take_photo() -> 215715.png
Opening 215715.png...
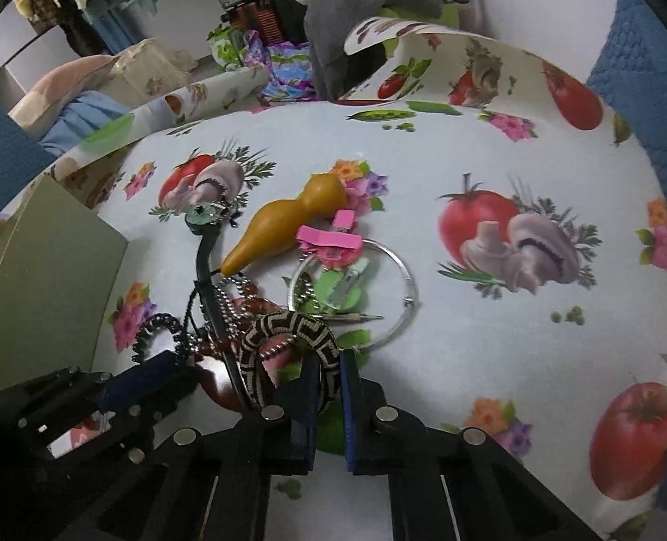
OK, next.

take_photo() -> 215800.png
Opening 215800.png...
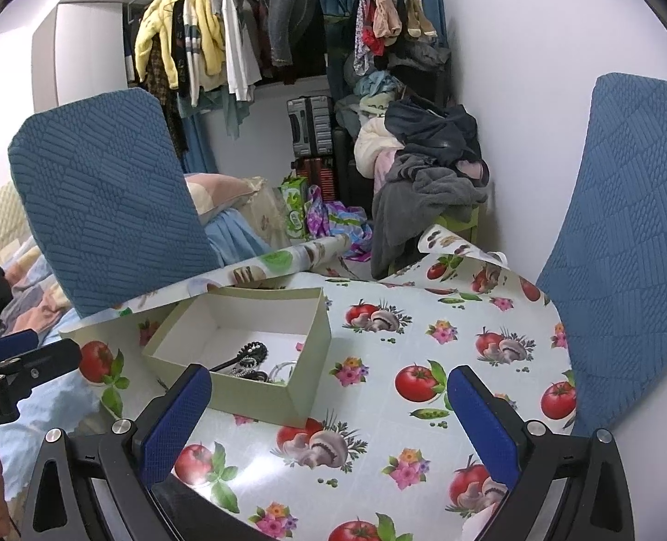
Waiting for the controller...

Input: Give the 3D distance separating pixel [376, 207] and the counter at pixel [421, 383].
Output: 82 cm
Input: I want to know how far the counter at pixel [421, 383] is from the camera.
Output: 39 cm
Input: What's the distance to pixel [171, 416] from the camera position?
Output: 7 cm
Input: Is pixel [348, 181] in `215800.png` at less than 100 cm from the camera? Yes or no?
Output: no
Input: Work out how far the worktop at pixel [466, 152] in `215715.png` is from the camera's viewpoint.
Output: 18 cm
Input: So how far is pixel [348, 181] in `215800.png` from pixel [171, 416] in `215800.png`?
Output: 172 cm
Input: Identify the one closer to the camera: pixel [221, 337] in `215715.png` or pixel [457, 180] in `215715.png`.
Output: pixel [221, 337] in `215715.png`
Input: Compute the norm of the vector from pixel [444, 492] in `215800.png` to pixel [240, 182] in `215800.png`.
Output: 85 cm
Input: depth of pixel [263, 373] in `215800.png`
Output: 42 cm
